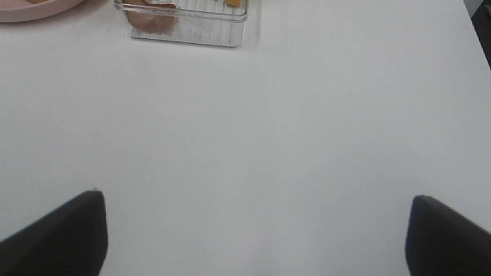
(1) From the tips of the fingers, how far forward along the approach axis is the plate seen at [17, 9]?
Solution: 32.5 centimetres
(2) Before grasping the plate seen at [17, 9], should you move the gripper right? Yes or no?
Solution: no
